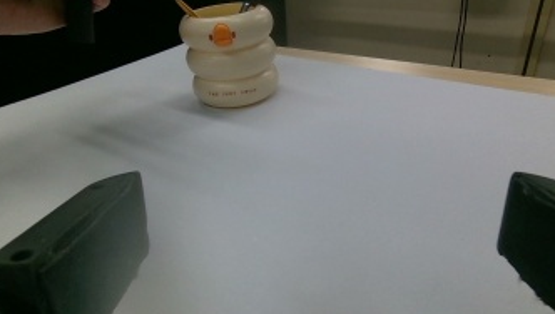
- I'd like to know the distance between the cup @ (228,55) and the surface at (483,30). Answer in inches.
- 50.3in
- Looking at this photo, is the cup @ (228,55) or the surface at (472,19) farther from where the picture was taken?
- the surface at (472,19)
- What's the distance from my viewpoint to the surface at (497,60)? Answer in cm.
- 132.5cm
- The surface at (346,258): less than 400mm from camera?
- yes
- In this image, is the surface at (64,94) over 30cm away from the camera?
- yes
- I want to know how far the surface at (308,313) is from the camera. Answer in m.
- 0.186m
